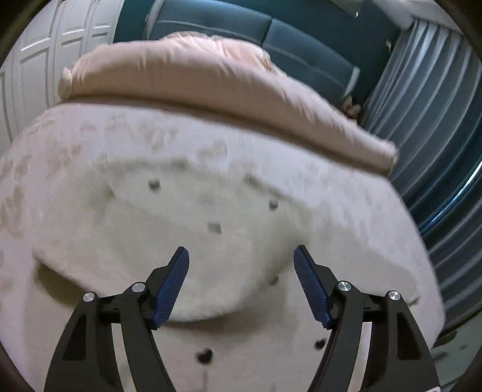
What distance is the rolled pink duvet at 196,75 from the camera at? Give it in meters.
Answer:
Roughly 0.468 meters
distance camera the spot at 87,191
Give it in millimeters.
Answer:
Roughly 238 millimeters
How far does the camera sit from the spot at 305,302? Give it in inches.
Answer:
Roughly 10.4 inches
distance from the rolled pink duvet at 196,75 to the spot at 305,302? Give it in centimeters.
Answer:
Roughly 64.4 centimeters
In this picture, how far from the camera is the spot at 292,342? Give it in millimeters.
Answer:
Roughly 209 millimeters
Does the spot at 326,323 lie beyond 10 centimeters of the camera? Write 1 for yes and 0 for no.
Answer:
0
